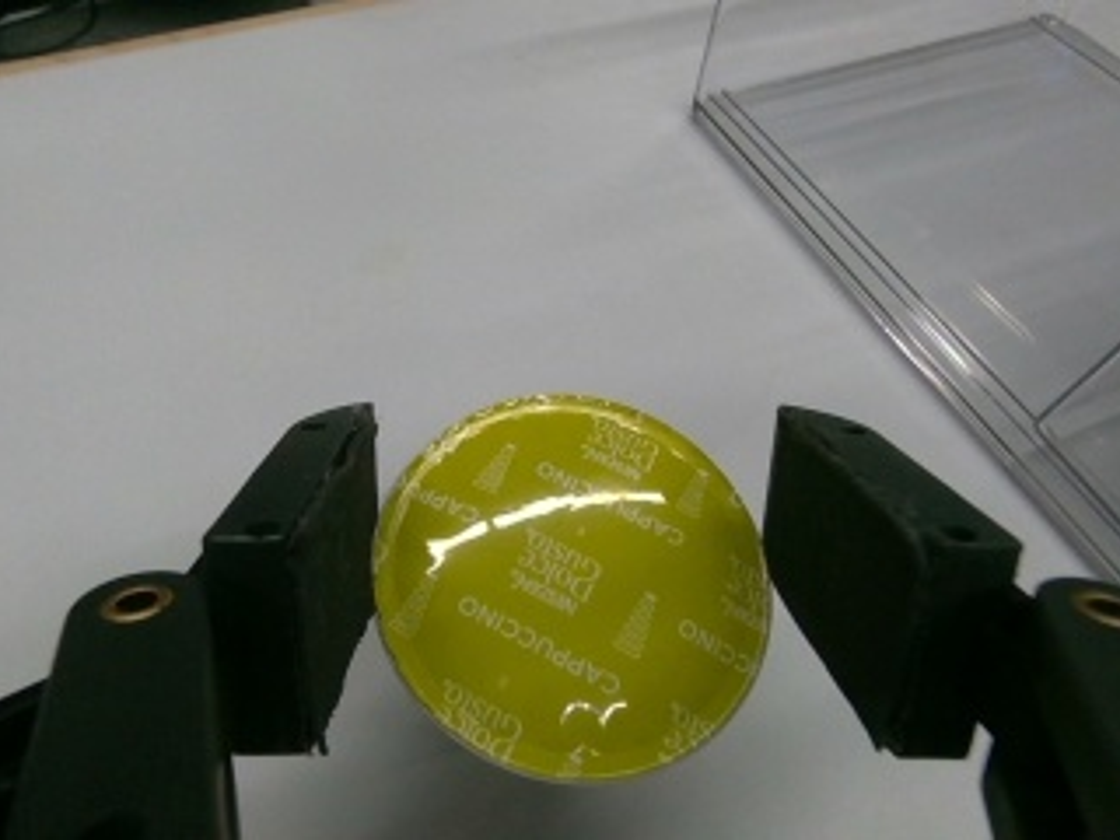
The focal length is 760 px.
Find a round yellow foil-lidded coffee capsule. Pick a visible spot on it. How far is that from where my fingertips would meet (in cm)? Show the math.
Where the fingertips would meet: at (565, 470), depth: about 11.4 cm
Round yellow foil-lidded coffee capsule: at (575, 582), depth: about 9.1 cm
Ahead = object depth - fingertip depth = 9.1 - 11.4 = -2.3 cm
Right of the fingertips: about -0.1 cm
Down from the fingertips: about 1.2 cm
Straight-line distance = sqrt(ahead^2 + right^2 + down^2) = sqrt((-2.3)^2 + (-0.1)^2 + 1.2^2) = 2.6 cm
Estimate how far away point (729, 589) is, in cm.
9.3
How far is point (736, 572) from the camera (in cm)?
9.4
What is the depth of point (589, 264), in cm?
20.4
